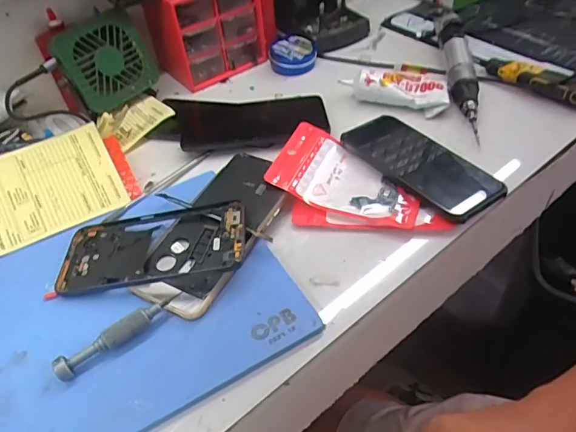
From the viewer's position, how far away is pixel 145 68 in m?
0.588

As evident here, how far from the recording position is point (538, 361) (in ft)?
3.473

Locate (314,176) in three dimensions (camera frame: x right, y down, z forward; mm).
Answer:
(28, -40, 477)

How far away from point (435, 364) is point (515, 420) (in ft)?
2.936

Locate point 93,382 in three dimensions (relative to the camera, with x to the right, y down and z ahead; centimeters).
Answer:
(-14.3, 12.2, 34.1)

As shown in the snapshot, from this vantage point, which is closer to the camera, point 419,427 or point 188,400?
point 188,400

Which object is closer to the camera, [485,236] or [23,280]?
[23,280]

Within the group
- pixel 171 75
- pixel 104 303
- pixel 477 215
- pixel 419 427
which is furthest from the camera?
pixel 171 75

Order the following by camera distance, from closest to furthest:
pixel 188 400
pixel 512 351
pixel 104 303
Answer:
pixel 188 400, pixel 104 303, pixel 512 351

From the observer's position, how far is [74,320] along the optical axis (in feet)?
1.242

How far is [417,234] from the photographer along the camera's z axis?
1.390 feet

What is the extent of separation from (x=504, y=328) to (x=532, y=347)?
0.244ft

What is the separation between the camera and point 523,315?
1046mm

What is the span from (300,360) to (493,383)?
0.922 meters

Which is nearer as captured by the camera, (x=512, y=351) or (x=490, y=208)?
(x=490, y=208)

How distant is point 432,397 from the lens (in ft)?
3.294

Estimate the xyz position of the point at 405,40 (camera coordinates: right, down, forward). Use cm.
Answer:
(18.2, -27.0, 71.8)

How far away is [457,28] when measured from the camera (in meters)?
0.633

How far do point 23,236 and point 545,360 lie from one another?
3.541 feet

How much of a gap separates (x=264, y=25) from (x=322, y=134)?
0.225m

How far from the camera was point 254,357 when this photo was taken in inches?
13.78

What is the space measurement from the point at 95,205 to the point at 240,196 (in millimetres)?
150

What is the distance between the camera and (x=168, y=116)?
56.9cm
